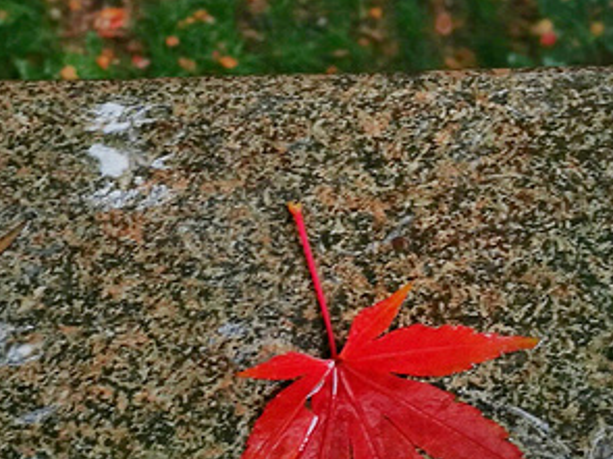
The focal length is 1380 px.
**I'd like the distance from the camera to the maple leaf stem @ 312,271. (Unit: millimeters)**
264

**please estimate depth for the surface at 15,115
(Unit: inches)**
11.2

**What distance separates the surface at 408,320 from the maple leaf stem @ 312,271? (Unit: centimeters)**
2.0

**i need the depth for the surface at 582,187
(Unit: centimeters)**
26.9

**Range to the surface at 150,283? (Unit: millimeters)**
266

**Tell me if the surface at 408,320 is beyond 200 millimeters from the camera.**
Yes.

